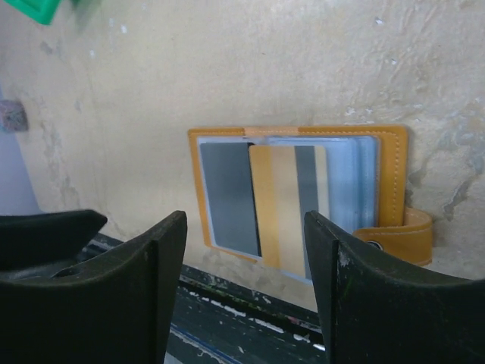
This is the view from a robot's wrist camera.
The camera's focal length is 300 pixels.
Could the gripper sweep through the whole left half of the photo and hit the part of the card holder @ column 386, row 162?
No.
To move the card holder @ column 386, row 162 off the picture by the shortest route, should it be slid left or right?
Right.
